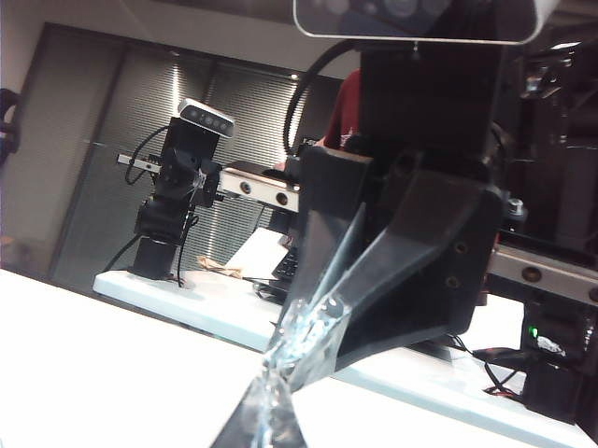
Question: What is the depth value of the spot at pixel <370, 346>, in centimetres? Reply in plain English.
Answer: In camera coordinates, the spot at pixel <370, 346> has a depth of 14.0 cm.

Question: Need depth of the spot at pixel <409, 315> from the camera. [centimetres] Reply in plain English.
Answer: In this image, the depth of the spot at pixel <409, 315> is roughly 14.7 cm.

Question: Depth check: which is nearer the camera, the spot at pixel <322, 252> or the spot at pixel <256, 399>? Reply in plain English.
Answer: Depth-wise, of the spot at pixel <322, 252> and the spot at pixel <256, 399>, the nearer is the spot at pixel <256, 399>.

